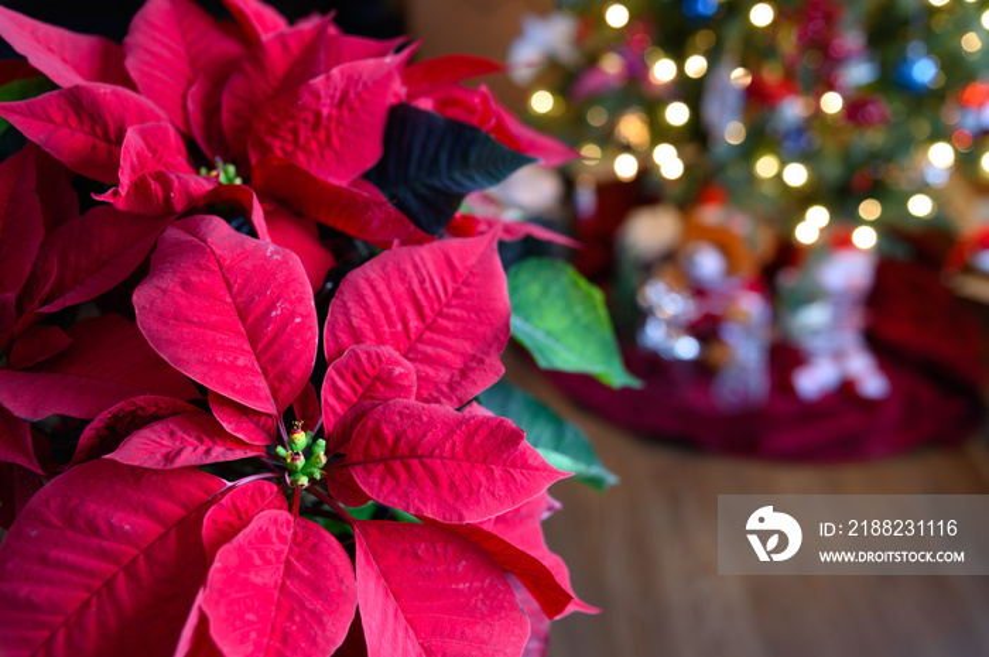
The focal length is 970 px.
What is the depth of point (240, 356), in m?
0.448
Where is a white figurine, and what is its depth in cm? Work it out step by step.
Position in the image: (837, 328)
Edges: (831, 392), (841, 245)
Apparent size = √((841 - 831)² + (392 - 245)²) = 147 px
Real size ≈ 24.4 cm
Distance from the camera = focal length · real size / apparent size = 970 · 24.4 / 147 = 161.0 cm
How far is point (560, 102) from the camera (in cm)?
169.8
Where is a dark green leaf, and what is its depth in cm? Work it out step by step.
Position in the image: (437, 166)
Edges: (366, 174), (534, 160)
Apparent size = √((534 - 366)² + (174 - 160)²) = 169 px
Real size ≈ 8.7 cm
Distance from the camera = focal length · real size / apparent size = 970 · 8.7 / 169 = 49.9 cm
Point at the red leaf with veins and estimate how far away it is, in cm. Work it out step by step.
Position in the image: (445, 462)
Edges: (349, 445), (561, 476)
Apparent size = √((561 - 349)² + (476 - 445)²) = 214 px
Real size ≈ 10.0 cm
Distance from the camera = focal length · real size / apparent size = 970 · 10.0 / 214 = 45.3 cm
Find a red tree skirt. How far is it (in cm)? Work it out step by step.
Position in the image: (839, 418)
Edges: (572, 397), (979, 359)
Apparent size = √((979 - 572)² + (397 - 359)²) = 409 px
Real size ≈ 66.4 cm
Distance from the camera = focal length · real size / apparent size = 970 · 66.4 / 409 = 157.5 cm
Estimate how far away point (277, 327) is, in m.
0.451
